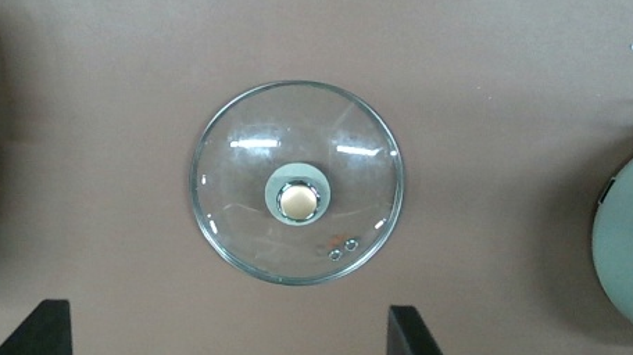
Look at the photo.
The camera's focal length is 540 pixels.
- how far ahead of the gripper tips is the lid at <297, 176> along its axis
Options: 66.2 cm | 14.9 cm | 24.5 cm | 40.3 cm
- 40.3 cm
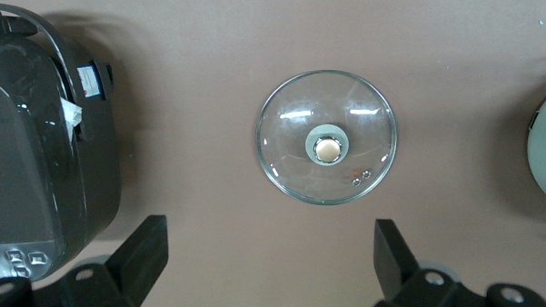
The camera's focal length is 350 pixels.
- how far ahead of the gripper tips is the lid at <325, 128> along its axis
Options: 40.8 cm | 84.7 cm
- 40.8 cm
